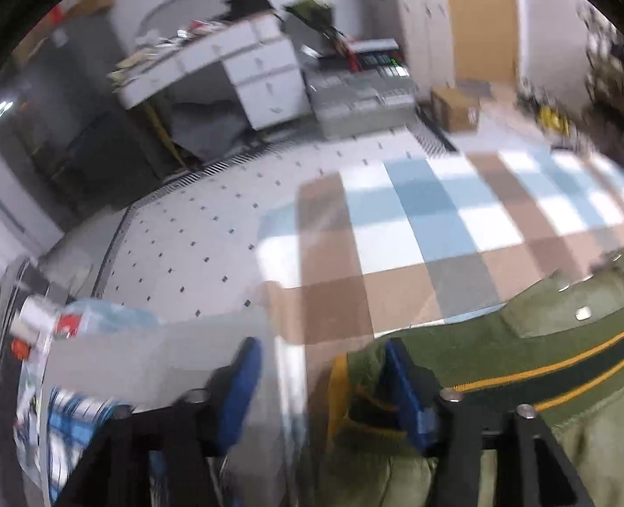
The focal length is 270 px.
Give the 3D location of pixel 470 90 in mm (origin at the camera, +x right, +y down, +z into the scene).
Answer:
(1061, -1146, 1348)

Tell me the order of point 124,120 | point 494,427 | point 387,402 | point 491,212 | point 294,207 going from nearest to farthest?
point 494,427 < point 387,402 < point 491,212 < point 294,207 < point 124,120

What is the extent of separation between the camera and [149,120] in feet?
4.291

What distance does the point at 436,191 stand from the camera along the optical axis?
0.858 ft

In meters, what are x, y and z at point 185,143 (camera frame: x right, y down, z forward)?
(-0.746, -0.659, 1.371)

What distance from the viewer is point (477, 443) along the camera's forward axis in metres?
0.047

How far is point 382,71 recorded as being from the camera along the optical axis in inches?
35.10

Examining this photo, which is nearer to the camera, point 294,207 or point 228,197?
point 294,207

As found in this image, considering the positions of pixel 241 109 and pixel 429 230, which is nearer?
pixel 429 230

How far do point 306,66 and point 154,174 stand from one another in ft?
3.726

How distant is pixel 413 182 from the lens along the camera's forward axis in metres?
0.277

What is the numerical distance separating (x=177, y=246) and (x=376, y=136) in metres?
1.007

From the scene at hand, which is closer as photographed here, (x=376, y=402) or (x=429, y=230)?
(x=376, y=402)

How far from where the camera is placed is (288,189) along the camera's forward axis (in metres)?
1.049

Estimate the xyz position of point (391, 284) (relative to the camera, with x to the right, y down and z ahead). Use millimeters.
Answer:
(64, 24, 209)

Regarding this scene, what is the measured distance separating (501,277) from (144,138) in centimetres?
182.0

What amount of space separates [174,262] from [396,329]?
990 millimetres

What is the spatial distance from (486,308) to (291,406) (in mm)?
167

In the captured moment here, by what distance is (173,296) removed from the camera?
0.855 m

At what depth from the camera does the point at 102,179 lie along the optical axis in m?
1.453

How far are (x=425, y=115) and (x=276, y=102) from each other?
0.771m

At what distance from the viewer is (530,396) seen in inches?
3.78

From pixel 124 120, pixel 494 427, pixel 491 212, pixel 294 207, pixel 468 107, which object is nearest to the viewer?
pixel 494 427
